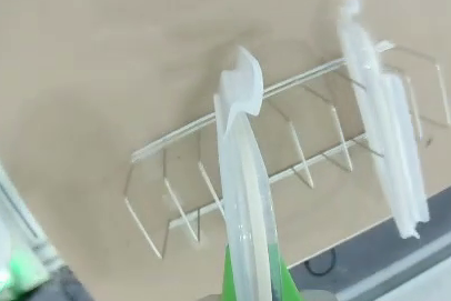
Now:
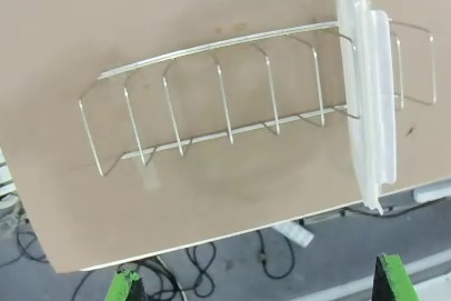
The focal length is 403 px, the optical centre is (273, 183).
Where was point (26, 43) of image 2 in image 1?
[49, 140]
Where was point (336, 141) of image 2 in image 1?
[362, 168]
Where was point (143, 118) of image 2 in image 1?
[180, 187]
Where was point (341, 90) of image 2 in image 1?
[359, 121]
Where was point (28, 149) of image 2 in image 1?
[76, 235]
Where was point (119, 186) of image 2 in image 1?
[171, 251]
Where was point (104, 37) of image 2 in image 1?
[125, 120]
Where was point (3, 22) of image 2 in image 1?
[21, 124]
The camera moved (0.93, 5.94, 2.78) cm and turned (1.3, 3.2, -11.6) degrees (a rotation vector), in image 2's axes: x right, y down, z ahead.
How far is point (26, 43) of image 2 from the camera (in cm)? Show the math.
Match in image 1: (49, 140)
Lens distortion: too large to triangulate
Estimated depth: about 35.4 cm
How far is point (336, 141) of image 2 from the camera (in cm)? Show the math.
Match in image 1: (362, 168)
Lens distortion: small
Corrected for the turn = (362, 168) rotated by (-1.3, -3.2, 11.6) degrees = (339, 193)
Disparity in y = 193 - 141 = 52 px
Pixels from centre = 193 - 183 = 10 px
Depth = (focal length * move down - pixels from centre * move ahead) / disparity = (403 * 5.94 - 10 * 2.78) / 52 = (2393.82 - 27.8) / 52 = 2366.02 / 52 = 45.5 cm
